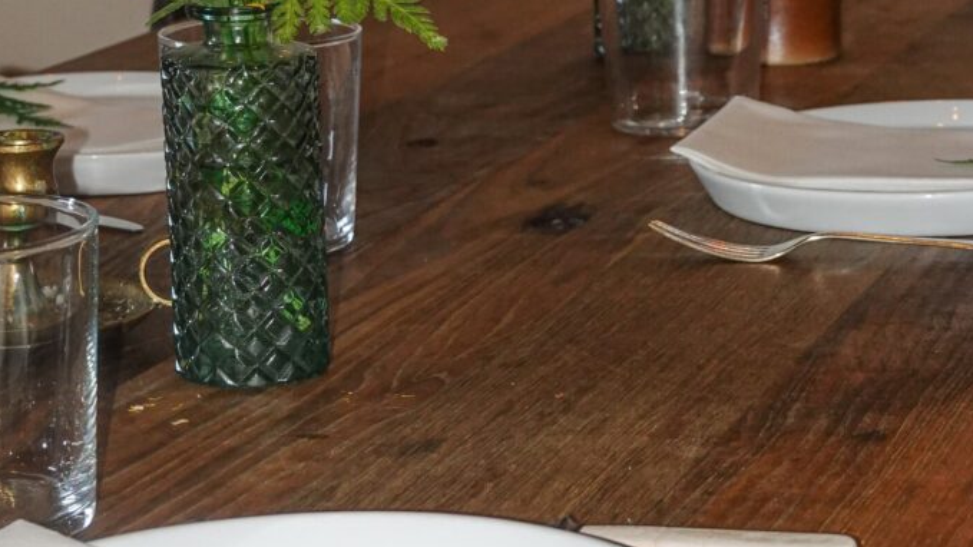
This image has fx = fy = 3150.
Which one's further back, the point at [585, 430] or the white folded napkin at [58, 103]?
The white folded napkin at [58, 103]

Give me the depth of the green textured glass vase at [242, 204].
4.9 feet

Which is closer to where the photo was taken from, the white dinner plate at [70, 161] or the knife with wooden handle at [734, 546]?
The knife with wooden handle

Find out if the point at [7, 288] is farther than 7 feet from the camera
No

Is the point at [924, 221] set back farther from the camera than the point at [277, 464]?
Yes

